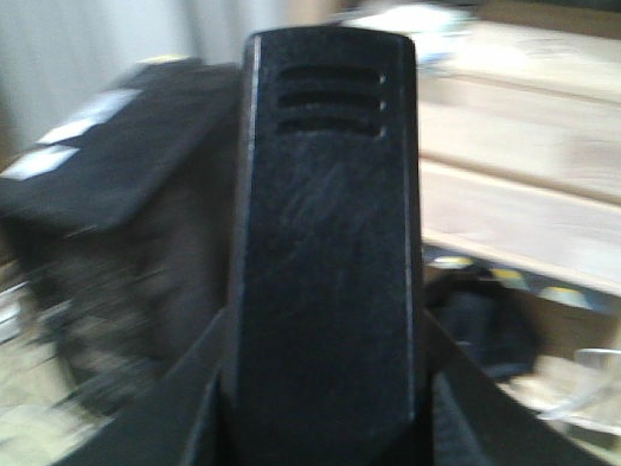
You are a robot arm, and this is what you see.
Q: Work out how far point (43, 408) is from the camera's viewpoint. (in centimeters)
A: The camera is 131.7 centimeters from point (43, 408).
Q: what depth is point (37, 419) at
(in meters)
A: 1.297 meters from the camera.
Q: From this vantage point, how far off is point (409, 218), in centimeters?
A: That's 9.8 centimeters.
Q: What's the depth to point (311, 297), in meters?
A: Roughly 0.093 meters.
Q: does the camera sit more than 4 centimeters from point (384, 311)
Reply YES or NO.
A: YES.
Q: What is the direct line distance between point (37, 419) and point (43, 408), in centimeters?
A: About 2.6 centimeters.
